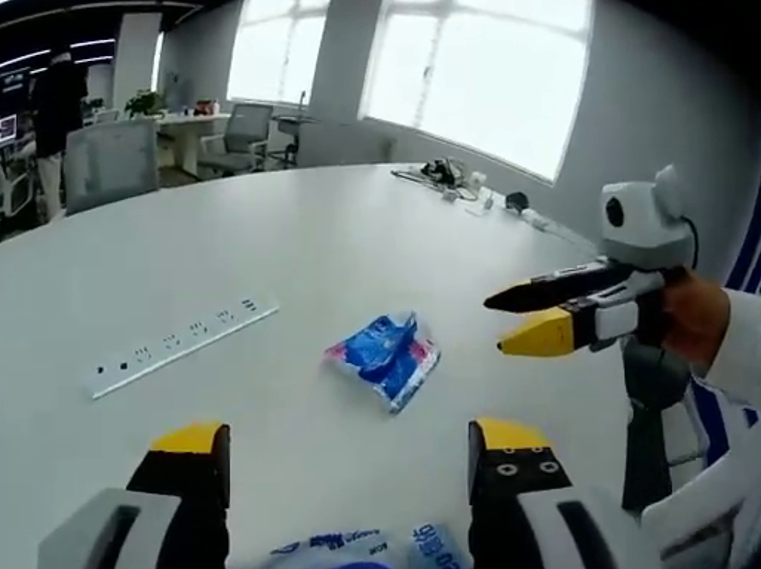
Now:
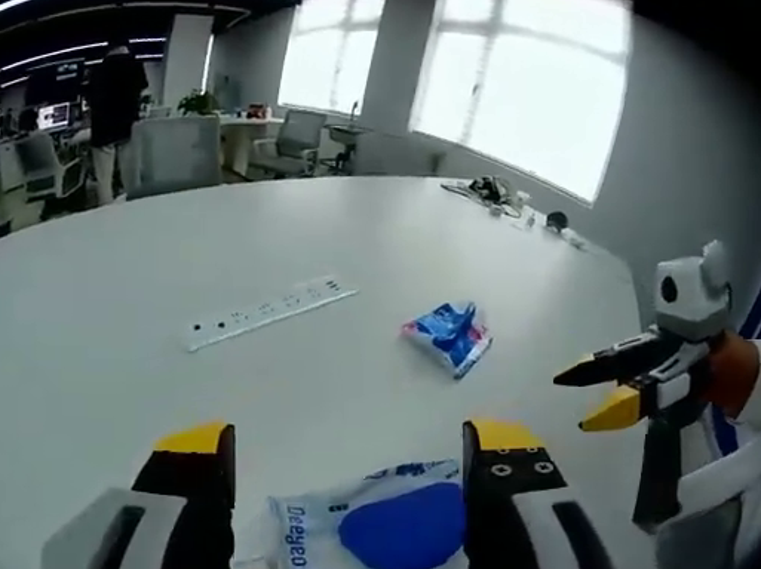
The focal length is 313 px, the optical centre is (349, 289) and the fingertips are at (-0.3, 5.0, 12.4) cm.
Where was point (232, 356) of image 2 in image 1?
[137, 401]
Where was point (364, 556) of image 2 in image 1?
out of view
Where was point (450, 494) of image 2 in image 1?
out of view
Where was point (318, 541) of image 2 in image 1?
out of view
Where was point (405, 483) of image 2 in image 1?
[321, 559]
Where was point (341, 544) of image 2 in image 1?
out of view
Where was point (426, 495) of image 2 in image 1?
out of view
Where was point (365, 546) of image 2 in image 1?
out of view
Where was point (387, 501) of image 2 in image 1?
out of view
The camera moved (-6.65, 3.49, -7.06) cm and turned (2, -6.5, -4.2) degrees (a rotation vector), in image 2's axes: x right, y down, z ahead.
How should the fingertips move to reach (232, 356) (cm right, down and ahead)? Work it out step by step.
Match in image 1: (137, 401)
Lens distortion: too large to triangulate
Estimated depth ≈ 34.9 cm
Right of the camera ≈ -14.0 cm
Down from the camera ≈ 8.0 cm
From the fingertips = (right, down, depth) - fingertips = (-14.0, 8.0, 34.9) - (-0.3, 5.0, 12.4) = (-13.7, 3.0, 22.5) cm
Would the fingertips close on that exact spot? no
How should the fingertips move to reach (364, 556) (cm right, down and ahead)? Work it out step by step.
Match in image 1: out of view, so can't triangulate
Estimated depth ≈ 17.2 cm
Right of the camera ≈ 1.1 cm
Down from the camera ≈ 20.3 cm
From the fingertips = (right, down, depth) - fingertips = (1.1, 20.3, 17.2) - (-0.3, 5.0, 12.4) = (1.4, 15.3, 4.8) cm
Would the fingertips close on that exact spot? no
